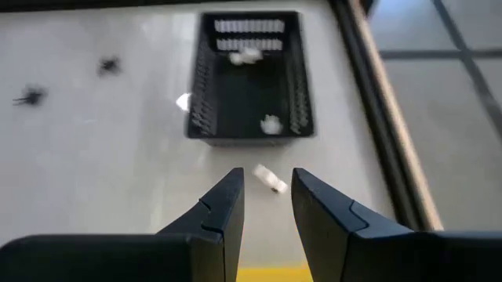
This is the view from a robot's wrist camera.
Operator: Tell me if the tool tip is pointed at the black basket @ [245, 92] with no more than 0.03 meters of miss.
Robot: yes
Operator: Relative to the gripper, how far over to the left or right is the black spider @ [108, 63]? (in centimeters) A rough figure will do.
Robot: left 19 centimeters
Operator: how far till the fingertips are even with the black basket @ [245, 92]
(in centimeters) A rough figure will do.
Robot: 20 centimeters
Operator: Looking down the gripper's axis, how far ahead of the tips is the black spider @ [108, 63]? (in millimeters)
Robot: 235 millimeters
